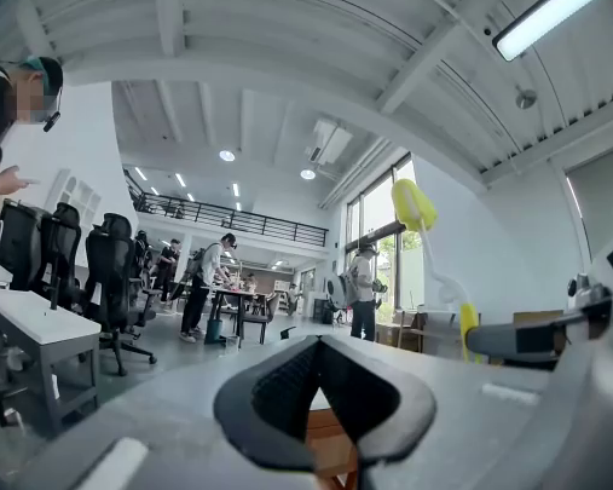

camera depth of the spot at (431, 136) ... 5 ft
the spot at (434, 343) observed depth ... 7 ft
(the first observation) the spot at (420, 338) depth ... 8 ft
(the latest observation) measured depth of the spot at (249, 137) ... 19 ft
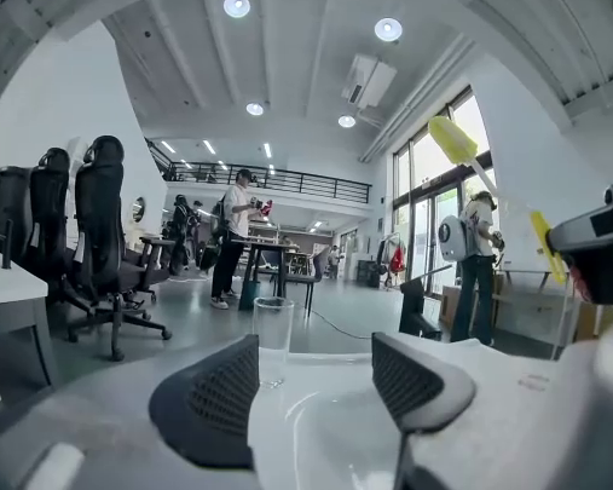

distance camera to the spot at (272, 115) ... 19 ft
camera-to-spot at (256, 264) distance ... 7 ft
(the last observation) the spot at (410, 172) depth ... 14 ft
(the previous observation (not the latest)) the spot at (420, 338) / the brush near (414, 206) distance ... 10 ft
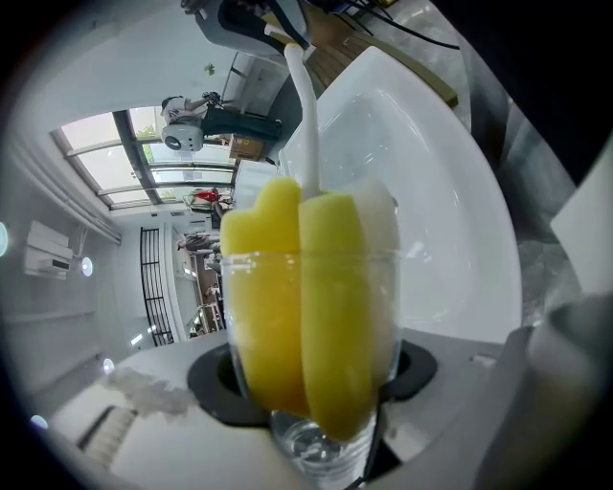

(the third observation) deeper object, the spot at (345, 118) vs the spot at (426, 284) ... the spot at (345, 118)
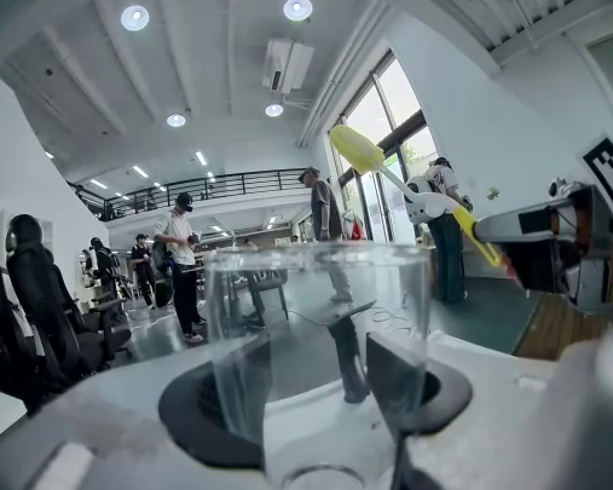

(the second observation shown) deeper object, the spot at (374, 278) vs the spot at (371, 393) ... the spot at (374, 278)
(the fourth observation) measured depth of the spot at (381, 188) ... 12 ft
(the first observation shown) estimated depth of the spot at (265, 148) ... 20 ft
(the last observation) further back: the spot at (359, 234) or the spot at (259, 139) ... the spot at (259, 139)
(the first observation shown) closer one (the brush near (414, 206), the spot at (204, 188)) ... the brush near (414, 206)
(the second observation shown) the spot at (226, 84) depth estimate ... 15 ft
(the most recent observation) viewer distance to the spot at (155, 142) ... 15 ft
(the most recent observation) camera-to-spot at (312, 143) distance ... 20 ft
